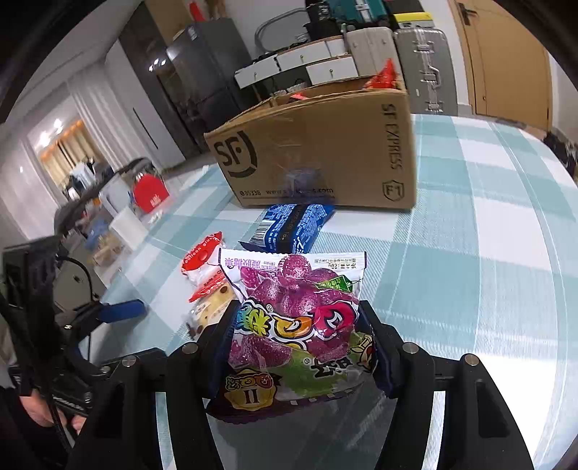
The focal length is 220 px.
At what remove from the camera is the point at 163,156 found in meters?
2.842

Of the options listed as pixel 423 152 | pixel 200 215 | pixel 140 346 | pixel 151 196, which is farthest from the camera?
pixel 151 196

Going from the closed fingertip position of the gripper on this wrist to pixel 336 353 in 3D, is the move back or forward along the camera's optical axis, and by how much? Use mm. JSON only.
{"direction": "back", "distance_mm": 42}

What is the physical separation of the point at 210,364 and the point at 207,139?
224 millimetres

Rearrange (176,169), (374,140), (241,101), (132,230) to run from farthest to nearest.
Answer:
1. (176,169)
2. (241,101)
3. (132,230)
4. (374,140)

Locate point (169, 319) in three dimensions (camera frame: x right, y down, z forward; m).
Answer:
(-0.142, 0.075, 0.205)

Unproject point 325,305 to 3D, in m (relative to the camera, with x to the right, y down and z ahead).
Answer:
(0.013, 0.026, 0.103)

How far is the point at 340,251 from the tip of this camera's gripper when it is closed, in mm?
76

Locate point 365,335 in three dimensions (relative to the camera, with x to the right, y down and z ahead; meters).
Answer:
(0.030, 0.038, 0.092)

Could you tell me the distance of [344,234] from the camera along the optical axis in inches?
7.82

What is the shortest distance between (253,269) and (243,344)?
0.139 ft

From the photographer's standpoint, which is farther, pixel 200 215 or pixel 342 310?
pixel 200 215

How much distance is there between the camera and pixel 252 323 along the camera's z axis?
0.098m

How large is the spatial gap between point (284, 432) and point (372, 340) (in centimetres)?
8.8

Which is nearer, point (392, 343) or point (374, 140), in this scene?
point (392, 343)

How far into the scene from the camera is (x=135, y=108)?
7.040 feet

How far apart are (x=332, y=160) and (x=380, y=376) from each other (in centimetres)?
16.1

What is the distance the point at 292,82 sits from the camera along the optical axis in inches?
58.27

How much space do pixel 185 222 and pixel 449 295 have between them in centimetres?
36.7

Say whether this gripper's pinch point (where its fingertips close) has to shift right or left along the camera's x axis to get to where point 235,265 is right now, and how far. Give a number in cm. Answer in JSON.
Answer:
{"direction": "left", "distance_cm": 3.7}

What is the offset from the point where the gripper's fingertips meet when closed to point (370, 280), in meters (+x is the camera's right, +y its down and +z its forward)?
(0.053, -0.014, 0.030)

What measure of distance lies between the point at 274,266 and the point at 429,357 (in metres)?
0.089

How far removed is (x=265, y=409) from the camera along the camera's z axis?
74 millimetres

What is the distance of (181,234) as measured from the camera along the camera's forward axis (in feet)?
1.033

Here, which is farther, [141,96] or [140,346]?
[141,96]

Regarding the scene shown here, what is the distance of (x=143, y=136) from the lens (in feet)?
8.339

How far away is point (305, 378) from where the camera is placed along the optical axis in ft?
0.267
